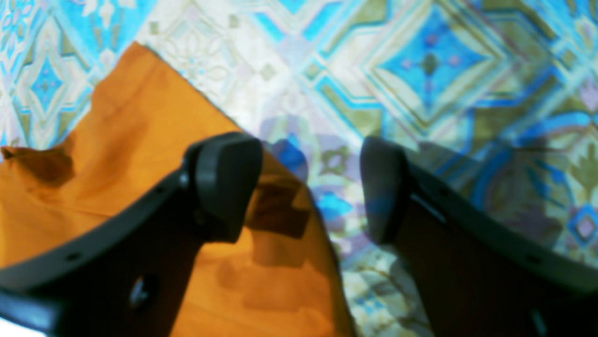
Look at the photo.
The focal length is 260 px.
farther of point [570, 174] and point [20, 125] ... point [20, 125]
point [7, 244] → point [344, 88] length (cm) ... 27
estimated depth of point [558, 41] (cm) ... 10
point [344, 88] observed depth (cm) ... 12
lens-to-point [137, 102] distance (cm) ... 15
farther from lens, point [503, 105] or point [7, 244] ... point [7, 244]
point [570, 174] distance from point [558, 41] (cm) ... 5
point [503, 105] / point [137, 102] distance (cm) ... 19
